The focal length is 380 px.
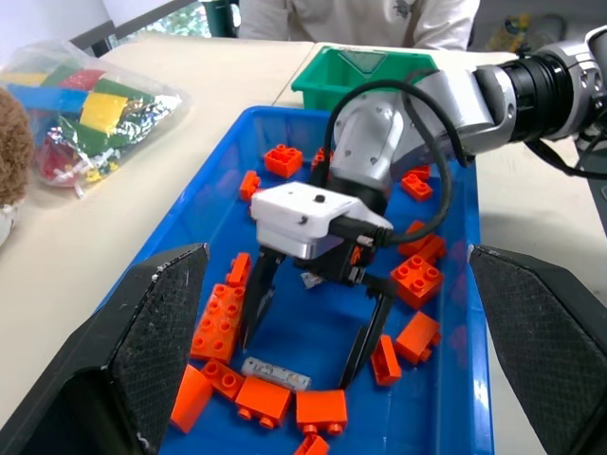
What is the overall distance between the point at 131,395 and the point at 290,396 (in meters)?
0.188

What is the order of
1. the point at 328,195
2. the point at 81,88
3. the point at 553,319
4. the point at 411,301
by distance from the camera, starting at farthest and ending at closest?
the point at 81,88, the point at 411,301, the point at 328,195, the point at 553,319

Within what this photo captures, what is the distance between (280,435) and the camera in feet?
0.736

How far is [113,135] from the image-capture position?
44.9cm

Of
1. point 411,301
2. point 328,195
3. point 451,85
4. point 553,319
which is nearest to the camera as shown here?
point 553,319

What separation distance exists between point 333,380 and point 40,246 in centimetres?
32.6

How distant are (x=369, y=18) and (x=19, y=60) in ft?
2.177

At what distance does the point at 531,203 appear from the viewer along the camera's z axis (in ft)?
1.228

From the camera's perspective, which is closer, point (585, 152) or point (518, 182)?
point (585, 152)

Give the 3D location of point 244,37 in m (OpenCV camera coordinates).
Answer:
(-0.134, -0.436, 0.848)

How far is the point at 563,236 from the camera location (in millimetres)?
344

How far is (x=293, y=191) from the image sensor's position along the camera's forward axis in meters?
0.212

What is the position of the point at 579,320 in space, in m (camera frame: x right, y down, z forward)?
(0.047, 0.016, 0.062)

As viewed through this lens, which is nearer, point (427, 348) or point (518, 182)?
point (427, 348)

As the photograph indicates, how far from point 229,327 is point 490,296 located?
0.685 feet

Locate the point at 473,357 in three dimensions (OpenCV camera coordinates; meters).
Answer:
(0.091, 0.069, 0.197)

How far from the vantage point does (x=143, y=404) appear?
65mm

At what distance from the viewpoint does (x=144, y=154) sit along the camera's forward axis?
18.83 inches

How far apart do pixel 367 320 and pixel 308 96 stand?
0.851ft

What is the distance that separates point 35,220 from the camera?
0.404 metres

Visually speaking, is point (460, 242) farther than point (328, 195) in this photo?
Yes

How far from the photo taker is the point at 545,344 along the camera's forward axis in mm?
70

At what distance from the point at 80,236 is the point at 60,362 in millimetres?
379
